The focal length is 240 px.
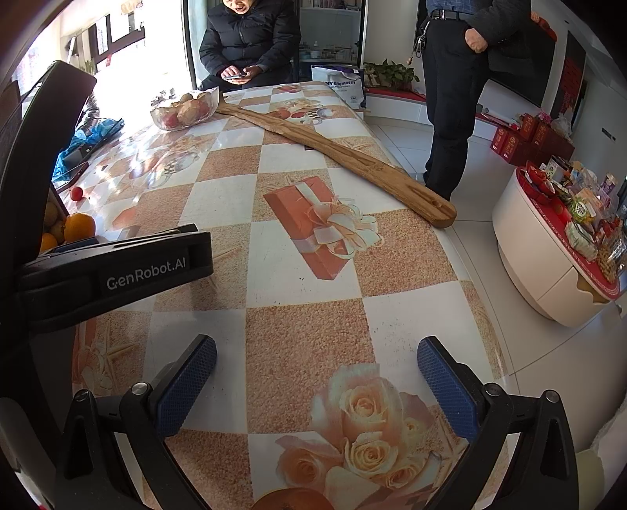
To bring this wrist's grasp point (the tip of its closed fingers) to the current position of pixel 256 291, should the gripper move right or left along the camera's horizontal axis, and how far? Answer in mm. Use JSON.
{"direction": "left", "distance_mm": 35}

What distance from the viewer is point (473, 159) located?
1.46 m

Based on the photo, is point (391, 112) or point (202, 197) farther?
point (391, 112)

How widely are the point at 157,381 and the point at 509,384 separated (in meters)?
0.17

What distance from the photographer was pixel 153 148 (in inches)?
10.33

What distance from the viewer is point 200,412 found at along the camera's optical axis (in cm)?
9.0

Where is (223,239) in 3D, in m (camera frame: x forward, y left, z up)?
(0.155, 0.063, 0.020)

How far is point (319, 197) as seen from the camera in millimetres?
181

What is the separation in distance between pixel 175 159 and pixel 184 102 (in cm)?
15.1

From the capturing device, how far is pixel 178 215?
17.0 cm

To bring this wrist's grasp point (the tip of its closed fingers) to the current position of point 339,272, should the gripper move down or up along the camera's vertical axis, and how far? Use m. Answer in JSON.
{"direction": "up", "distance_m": 0.034}

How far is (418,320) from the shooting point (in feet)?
0.39

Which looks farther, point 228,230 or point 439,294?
point 228,230

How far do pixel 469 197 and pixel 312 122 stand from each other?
48.60 inches

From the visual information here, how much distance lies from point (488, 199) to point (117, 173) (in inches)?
63.31

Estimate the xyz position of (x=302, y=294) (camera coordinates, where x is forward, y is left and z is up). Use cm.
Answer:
(13.1, 0.8, -1.4)

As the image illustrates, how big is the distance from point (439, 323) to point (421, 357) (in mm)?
26

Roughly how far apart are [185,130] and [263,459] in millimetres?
414

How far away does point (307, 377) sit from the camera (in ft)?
0.34

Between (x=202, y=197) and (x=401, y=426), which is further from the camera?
(x=202, y=197)

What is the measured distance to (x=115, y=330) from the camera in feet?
0.36

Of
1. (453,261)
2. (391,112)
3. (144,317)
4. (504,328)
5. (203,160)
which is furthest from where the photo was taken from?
(391,112)

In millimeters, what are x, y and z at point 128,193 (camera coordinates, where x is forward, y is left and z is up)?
(195, 205, 82)

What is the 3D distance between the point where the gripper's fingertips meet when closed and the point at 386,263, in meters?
0.06

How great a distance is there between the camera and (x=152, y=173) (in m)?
0.21

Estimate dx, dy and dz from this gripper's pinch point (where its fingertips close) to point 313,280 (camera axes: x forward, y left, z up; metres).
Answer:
(0.007, 0.003, 0.030)

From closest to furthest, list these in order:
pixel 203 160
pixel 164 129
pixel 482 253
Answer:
pixel 203 160, pixel 164 129, pixel 482 253
